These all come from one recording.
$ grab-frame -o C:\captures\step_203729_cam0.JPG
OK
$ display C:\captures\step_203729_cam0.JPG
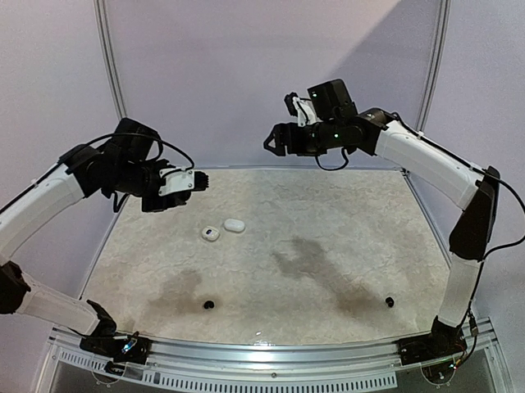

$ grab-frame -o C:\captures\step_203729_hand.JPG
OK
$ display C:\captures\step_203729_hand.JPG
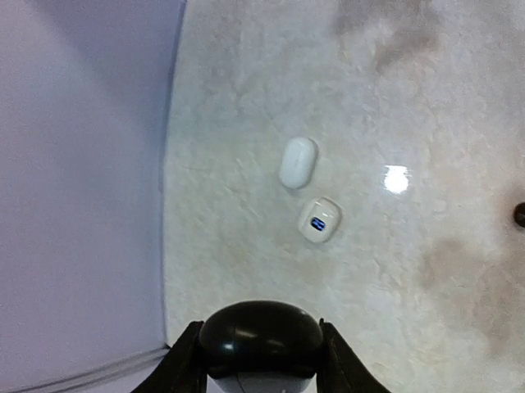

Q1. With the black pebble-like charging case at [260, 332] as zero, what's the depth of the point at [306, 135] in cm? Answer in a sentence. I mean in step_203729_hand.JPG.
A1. Relative to the black pebble-like charging case at [260, 332], the point at [306, 135] is further back by 29.6 cm.

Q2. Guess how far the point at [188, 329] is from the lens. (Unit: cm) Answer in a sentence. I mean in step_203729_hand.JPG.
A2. The range from the camera to the point at [188, 329] is 8.3 cm.

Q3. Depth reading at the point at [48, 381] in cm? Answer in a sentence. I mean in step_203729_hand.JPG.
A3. The camera sees the point at [48, 381] at a depth of 37.2 cm.

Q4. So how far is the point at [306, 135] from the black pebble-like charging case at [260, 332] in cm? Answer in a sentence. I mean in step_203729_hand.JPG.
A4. The distance from the point at [306, 135] to the black pebble-like charging case at [260, 332] is 32.2 cm.

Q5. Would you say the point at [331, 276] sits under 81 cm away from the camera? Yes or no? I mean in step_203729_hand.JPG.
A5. Yes

